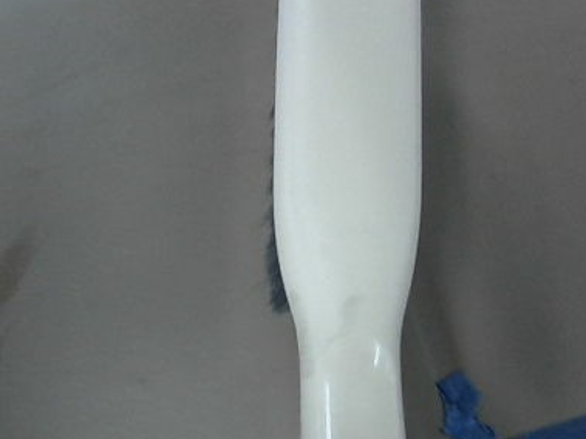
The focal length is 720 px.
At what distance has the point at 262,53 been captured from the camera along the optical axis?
0.307m

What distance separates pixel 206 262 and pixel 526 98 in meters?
0.148

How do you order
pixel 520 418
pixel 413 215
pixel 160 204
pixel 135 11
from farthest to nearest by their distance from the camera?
pixel 135 11 > pixel 160 204 > pixel 520 418 > pixel 413 215

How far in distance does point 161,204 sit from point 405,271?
13.8 cm

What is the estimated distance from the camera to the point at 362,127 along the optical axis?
0.184 metres

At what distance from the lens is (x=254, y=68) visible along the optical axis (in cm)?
30.5

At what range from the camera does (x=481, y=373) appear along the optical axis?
0.266 metres

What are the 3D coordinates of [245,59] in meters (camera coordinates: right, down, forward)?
(-0.020, -0.067, 0.306)

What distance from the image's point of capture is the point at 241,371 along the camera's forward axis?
0.880ft

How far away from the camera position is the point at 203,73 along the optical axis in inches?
11.97

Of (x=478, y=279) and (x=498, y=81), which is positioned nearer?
(x=478, y=279)

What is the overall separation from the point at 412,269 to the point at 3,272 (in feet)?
0.572

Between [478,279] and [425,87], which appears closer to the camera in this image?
[478,279]

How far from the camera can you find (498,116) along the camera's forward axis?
0.297 m

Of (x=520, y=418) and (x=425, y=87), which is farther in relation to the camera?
(x=425, y=87)

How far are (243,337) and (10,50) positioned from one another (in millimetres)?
158

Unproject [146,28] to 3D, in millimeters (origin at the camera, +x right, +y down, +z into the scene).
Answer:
(-62, -81, 311)

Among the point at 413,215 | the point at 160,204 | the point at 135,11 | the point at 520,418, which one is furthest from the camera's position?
the point at 135,11

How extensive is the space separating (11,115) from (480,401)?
21.9 cm

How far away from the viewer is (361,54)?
190 mm

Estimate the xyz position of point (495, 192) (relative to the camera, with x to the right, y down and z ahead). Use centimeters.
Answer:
(8.1, -1.1, 28.7)

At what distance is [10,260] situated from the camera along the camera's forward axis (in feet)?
0.923

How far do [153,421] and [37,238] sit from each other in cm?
8.5
